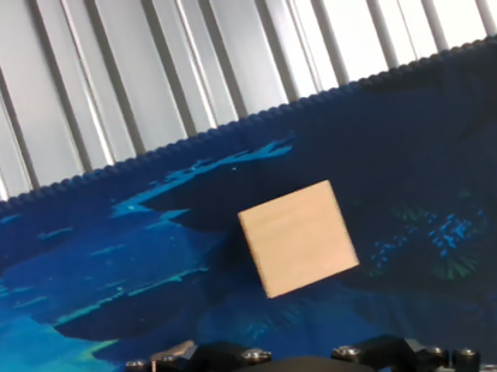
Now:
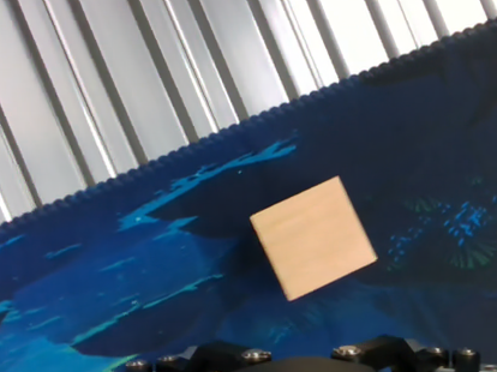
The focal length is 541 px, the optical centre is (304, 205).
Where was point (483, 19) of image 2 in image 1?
[482, 36]
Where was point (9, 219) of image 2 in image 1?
[5, 198]
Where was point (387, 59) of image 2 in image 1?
[386, 68]
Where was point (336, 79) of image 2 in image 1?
[336, 85]
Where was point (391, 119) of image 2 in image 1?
[385, 128]
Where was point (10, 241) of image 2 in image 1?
[5, 220]
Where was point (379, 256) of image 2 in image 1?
[362, 261]
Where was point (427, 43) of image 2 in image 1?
[427, 55]
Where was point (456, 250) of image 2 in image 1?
[439, 260]
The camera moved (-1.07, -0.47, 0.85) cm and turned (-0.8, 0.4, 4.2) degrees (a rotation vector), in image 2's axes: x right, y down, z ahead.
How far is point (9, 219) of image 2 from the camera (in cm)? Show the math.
Same point in image 1: (5, 198)
Lens distortion: small
Corrected for the turn = (5, 198) rotated by (0.8, -0.4, -4.2) degrees = (0, 213)
Parallax in x = 0 − 9 = -9 px, too small to triangulate
Depth by eye ≈ 39.4 cm
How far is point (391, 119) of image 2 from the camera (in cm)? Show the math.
Same point in image 1: (385, 128)
Lens distortion: small
Corrected for the turn = (385, 128) rotated by (0.8, -0.4, -4.2) degrees = (375, 115)
Parallax in x = 375 − 391 = -16 px
Pixels from centre = 375 − 304 = 71 px
Depth = (focal length × move right − pixels from centre × move ahead) ÷ parallax = (541 × (-1.07) − 71 × 0.85) ÷ (-16) = (-578.87 − 60.35) ÷ (-16) = -639.22 ÷ (-16) = 40.0 cm
